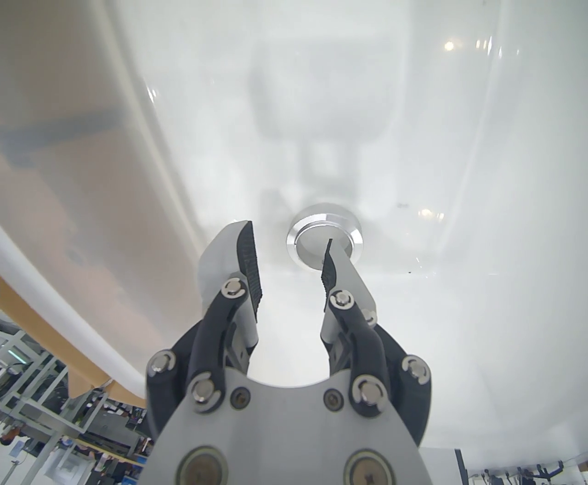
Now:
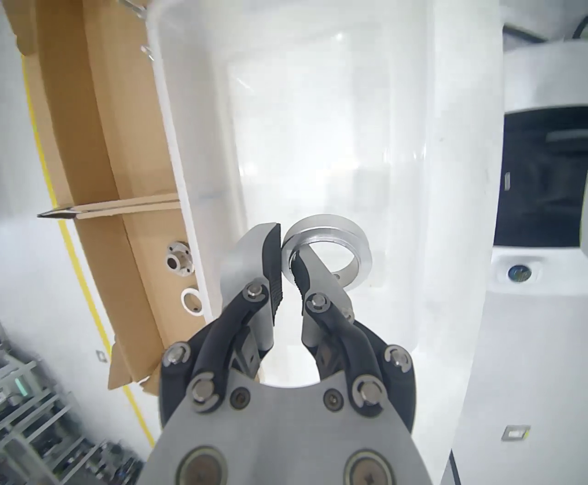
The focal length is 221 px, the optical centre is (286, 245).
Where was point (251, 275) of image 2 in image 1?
moved
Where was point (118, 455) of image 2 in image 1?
hidden
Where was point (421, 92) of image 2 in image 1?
out of view
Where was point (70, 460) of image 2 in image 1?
[87, 406]
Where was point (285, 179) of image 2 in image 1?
[242, 67]
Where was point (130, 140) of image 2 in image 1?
out of view
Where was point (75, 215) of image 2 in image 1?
out of view
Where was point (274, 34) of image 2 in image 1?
out of view
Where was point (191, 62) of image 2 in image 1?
out of view
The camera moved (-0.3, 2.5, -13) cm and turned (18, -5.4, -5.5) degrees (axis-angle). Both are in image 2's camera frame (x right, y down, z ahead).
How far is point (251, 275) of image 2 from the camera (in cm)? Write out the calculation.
Same point in image 1: it moved, so can't triangulate
Depth ≈ 9.5 cm
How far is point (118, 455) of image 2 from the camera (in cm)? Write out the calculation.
Same point in image 1: hidden, so can't triangulate
Depth ≈ 245.2 cm
